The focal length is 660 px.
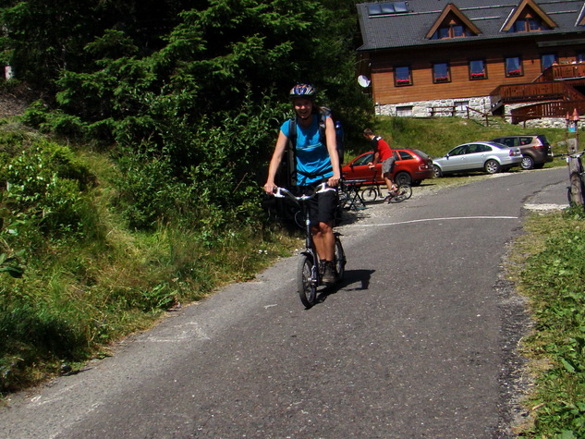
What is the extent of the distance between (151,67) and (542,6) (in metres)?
50.8

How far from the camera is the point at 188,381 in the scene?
492cm

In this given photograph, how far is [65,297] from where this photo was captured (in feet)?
21.6

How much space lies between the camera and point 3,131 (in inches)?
401

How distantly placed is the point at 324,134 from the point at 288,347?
2.43 metres

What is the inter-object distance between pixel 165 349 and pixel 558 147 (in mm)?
32874

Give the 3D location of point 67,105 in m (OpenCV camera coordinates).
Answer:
(-3.93, -1.98, 11.57)

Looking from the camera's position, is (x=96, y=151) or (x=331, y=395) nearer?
(x=331, y=395)

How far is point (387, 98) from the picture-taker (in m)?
51.0

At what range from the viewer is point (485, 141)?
94.9 ft

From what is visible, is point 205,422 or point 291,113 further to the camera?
point 291,113

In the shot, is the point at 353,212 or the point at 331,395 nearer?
the point at 331,395

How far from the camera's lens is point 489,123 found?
43.1 m

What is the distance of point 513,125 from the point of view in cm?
4255

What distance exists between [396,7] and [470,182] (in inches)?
1330

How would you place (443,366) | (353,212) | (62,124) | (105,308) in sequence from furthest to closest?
(353,212)
(62,124)
(105,308)
(443,366)

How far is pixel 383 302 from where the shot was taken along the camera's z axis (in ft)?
21.4

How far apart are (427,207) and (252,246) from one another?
731 cm

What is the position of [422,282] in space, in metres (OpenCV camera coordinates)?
(1.42, 0.69, 7.26)

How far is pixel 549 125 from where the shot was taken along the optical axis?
42.1 metres

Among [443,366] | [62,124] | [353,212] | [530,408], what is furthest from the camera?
[353,212]

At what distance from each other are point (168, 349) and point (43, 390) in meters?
1.12

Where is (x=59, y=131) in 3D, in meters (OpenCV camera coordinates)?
(-3.97, -1.49, 11.30)
